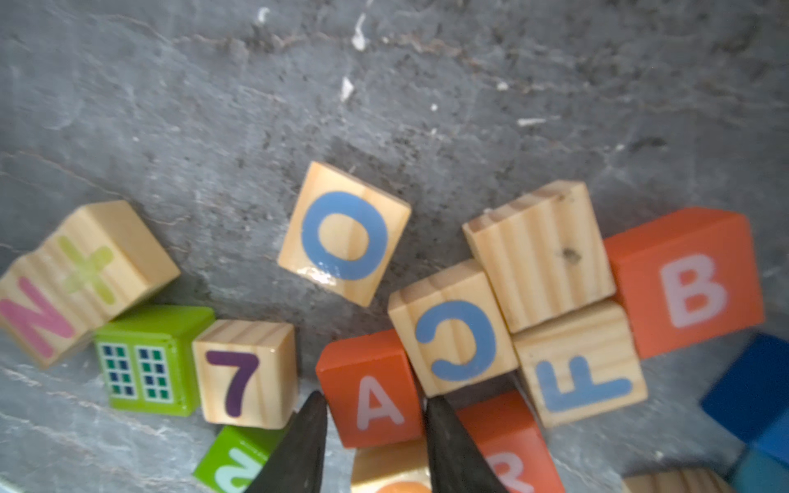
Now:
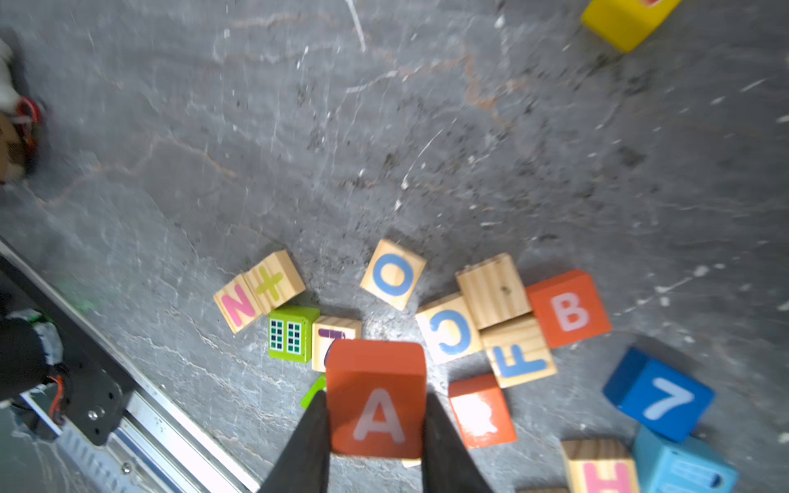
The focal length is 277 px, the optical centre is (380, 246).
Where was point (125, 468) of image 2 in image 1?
out of view
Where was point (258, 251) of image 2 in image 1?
[72, 205]
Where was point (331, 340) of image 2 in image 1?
[233, 370]
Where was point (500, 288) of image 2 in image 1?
[559, 251]
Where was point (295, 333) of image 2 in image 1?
[155, 366]
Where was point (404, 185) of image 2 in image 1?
[359, 42]
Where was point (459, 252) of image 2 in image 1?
[473, 183]
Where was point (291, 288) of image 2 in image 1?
[135, 277]
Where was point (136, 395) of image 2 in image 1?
out of view
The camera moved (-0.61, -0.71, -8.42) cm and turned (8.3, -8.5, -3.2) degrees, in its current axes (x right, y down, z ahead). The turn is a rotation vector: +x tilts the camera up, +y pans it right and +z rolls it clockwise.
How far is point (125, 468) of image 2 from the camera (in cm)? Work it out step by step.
Same point in image 1: out of view, so can't triangulate
Depth by eye: about 24.4 cm
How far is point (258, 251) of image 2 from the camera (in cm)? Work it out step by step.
Same point in image 1: (72, 205)
Lens distortion: small
Without the rotation = (72, 205) rotated by (-8.3, 8.5, 3.2) degrees = (156, 235)
Parallax in x = 156 - 258 = -102 px
Pixels from centre = 156 - 380 = -224 px
Depth = (focal length * move right - pixels from centre * move ahead) / parallax = (277 * (-0.61) - (-224) * (-8.42)) / (-102) = (-168.97 - 1886.08) / (-102) = -2055.05 / (-102) = 20.1 cm
